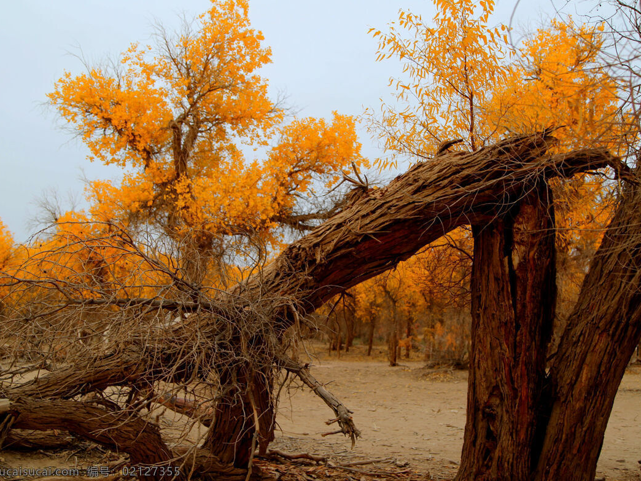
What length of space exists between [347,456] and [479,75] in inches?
218

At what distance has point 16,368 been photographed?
4.13 metres

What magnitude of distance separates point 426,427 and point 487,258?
6.09m

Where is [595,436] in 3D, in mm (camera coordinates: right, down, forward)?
(2260, 1609, 4087)

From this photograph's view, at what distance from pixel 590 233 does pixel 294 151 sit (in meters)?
10.4

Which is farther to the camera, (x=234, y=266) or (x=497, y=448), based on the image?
(x=234, y=266)

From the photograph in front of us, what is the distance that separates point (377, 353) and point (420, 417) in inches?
832

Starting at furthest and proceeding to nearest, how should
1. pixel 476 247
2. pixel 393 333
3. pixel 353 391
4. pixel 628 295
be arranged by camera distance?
pixel 393 333
pixel 353 391
pixel 476 247
pixel 628 295

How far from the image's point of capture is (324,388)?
14.3 feet

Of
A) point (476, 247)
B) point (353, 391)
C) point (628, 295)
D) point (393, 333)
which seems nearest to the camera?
point (628, 295)

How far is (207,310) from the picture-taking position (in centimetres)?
423

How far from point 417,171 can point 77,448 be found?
4832 mm

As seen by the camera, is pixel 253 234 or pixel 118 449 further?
pixel 253 234

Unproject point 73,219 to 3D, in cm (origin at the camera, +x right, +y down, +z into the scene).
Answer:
(-792, -67, 1544)

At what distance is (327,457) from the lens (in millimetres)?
6148

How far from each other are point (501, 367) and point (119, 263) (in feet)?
12.4

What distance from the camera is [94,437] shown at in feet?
13.2

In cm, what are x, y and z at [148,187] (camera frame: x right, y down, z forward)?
(-572, -177, 1603)

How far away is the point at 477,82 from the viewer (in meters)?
7.00

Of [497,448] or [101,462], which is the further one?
[101,462]

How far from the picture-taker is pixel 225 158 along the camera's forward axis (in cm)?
1774

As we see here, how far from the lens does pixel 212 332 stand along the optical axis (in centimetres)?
423

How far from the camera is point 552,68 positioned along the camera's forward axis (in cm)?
828
